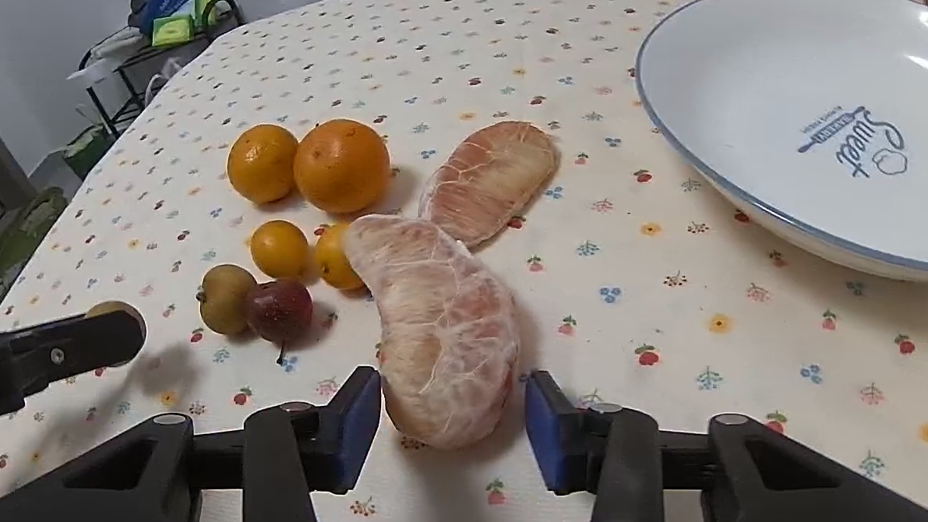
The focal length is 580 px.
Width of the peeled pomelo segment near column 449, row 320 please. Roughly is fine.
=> 4 cm
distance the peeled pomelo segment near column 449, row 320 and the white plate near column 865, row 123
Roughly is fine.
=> 21 cm
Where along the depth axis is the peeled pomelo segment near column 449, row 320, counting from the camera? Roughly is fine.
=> 14 cm
